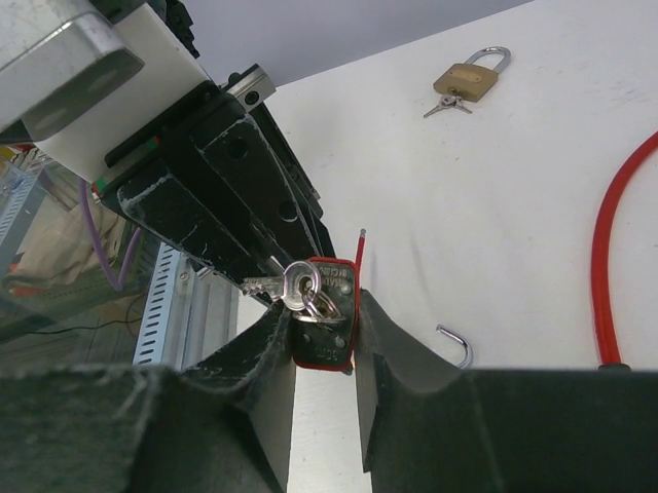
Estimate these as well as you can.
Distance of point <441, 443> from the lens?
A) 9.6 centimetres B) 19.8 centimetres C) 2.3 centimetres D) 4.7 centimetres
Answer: D)
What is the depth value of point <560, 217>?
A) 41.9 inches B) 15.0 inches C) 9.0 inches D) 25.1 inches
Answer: B)
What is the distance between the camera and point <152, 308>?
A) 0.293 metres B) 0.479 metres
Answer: B)
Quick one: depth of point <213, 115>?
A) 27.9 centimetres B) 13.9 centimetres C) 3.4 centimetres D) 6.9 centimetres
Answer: B)
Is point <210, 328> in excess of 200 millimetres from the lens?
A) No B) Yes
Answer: B)
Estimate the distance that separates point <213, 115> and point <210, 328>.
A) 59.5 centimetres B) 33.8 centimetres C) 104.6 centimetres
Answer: B)
